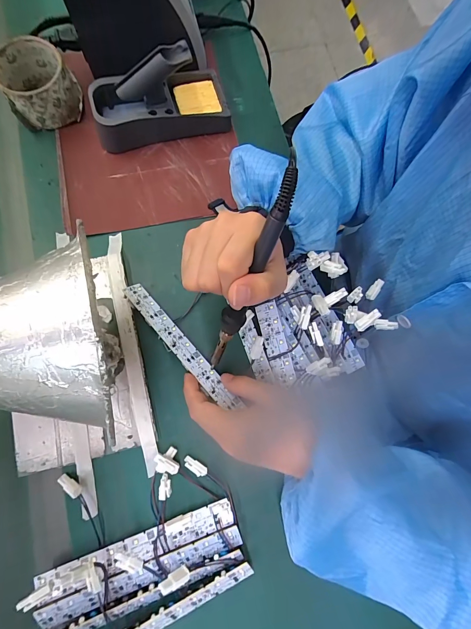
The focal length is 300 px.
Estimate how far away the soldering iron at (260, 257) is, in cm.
24.6
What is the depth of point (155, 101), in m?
0.34
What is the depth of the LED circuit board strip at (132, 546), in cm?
29.3
